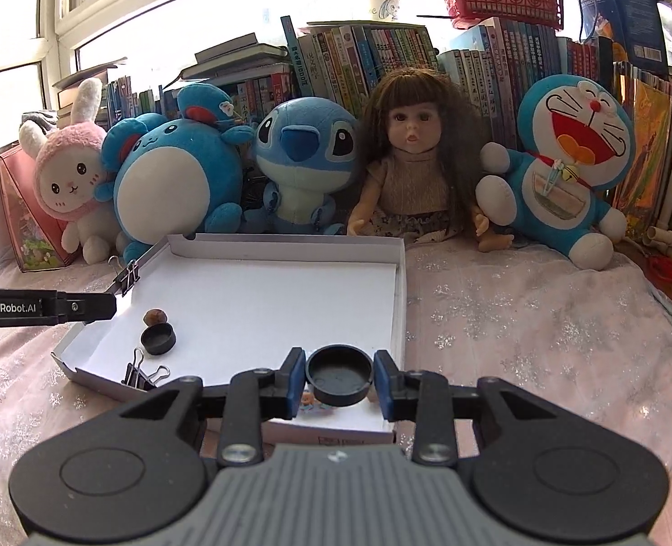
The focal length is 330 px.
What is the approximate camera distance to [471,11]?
368mm

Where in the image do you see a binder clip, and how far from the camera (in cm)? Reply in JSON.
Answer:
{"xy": [139, 376], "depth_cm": 22.7}

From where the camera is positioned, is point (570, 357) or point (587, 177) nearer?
point (570, 357)

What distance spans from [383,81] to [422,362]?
31.1cm

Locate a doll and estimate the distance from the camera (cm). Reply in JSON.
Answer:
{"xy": [415, 168], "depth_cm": 38.2}

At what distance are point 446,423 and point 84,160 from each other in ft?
1.778

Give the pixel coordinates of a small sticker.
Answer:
[313, 400]

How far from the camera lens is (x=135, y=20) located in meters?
0.550

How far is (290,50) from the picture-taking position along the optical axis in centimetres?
43.4

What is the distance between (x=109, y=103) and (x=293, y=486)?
2.154 feet

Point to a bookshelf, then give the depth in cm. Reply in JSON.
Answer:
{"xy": [366, 55], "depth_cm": 44.7}

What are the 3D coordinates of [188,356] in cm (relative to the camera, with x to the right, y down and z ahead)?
(-12.8, 7.2, 26.6)

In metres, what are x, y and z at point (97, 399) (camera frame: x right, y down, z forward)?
(-0.205, 0.107, 0.221)

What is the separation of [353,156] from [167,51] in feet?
1.496

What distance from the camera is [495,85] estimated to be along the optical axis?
39.9 cm

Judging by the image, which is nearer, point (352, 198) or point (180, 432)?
point (180, 432)

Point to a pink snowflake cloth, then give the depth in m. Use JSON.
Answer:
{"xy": [523, 322], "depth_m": 0.263}

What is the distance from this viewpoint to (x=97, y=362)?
254mm

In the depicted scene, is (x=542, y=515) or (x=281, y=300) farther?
(x=281, y=300)

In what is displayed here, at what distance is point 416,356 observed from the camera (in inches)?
9.90

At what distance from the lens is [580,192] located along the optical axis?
1.066 ft

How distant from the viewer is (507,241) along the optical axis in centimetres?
36.9

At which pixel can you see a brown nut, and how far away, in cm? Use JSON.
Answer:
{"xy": [153, 315], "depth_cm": 28.6}
